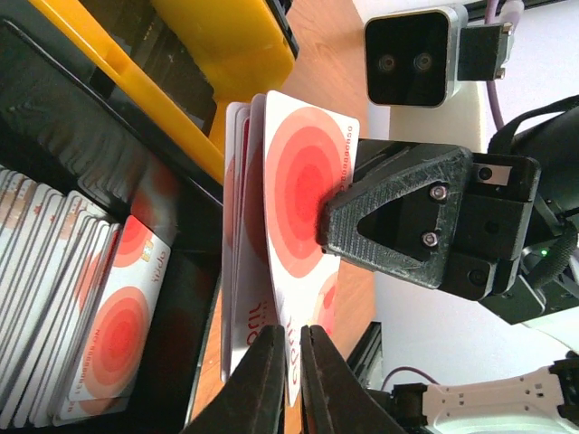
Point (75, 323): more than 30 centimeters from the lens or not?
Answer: no
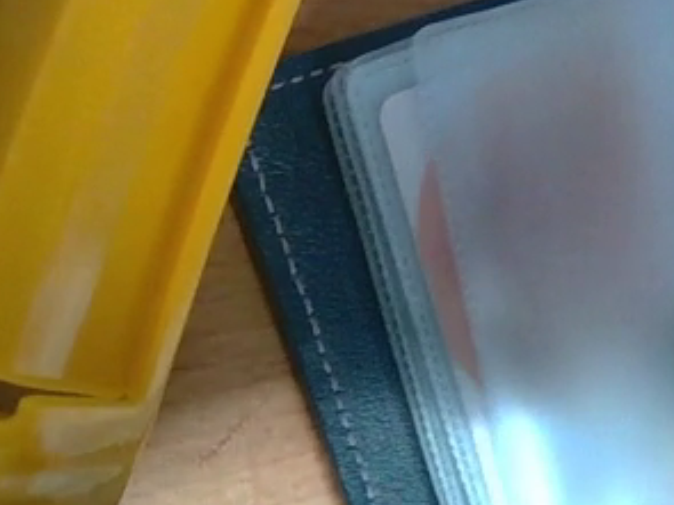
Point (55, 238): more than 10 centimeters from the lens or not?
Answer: no
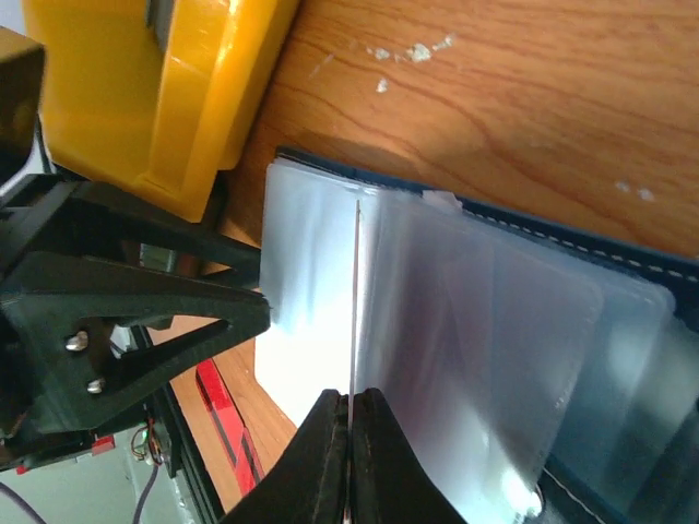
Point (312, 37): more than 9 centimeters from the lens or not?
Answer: yes
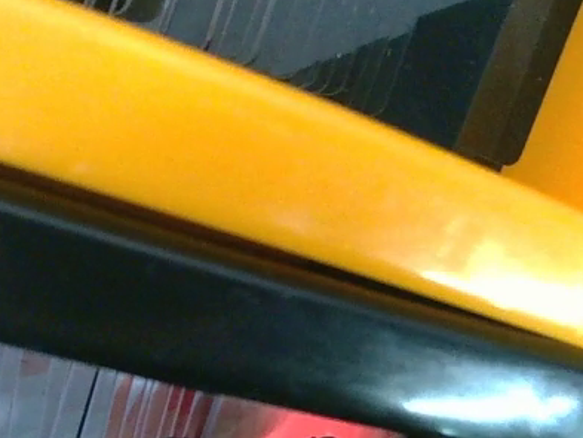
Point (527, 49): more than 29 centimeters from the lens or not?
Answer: no
